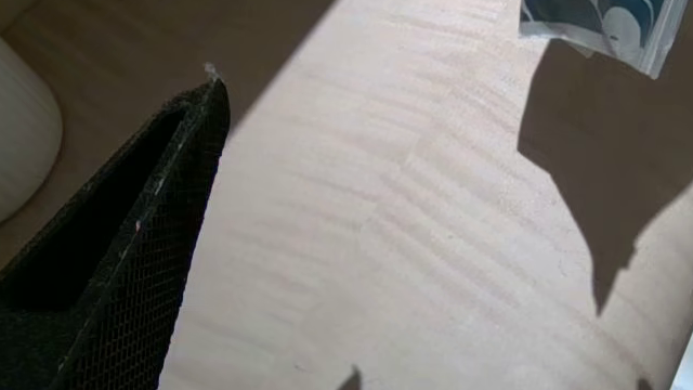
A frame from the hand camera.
[request] farther from camera: the spot at (401, 85) than the spot at (563, 267)?
[reply] yes
[request] Depth reading at the spot at (584, 239), in m?
[reply] approx. 0.269 metres
[request] How far is the spot at (288, 77) beyond the spot at (222, 319) as seen from the camera, in m?
[reply] approx. 0.046 metres
[request] The spot at (64, 7) vs the spot at (625, 226), which is nearer the lens?
[reply] the spot at (625, 226)
